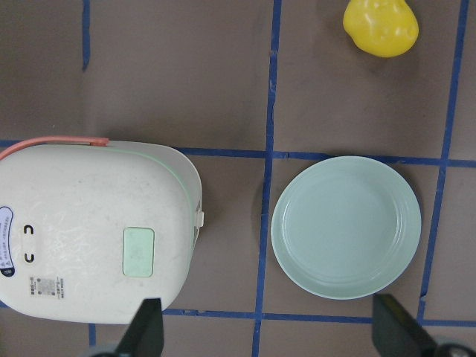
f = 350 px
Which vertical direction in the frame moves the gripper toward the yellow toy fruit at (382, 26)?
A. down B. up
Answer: B. up
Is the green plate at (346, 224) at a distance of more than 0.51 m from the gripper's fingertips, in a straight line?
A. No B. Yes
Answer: A. No
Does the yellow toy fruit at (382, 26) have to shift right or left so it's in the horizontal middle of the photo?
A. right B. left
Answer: B. left
